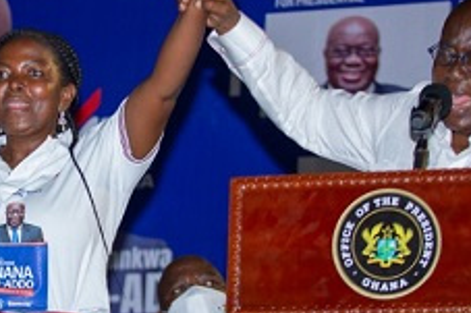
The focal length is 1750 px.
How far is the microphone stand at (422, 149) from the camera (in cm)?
381.4
